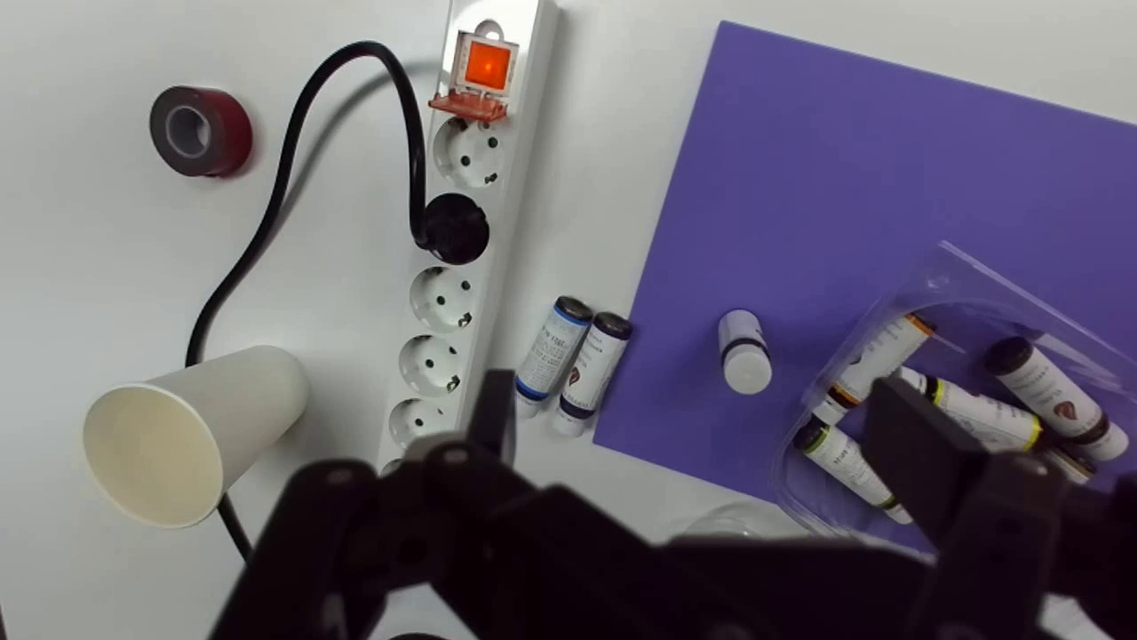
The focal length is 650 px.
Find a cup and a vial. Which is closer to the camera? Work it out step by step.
Cup: pixel (179, 429), depth: about 37.6 cm
Vial: pixel (748, 372), depth: about 31.1 cm
Compare the depths: 31.1 < 37.6
Closer to the camera: vial
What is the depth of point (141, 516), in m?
0.37
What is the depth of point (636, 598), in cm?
7.5
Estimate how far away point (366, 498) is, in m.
0.10
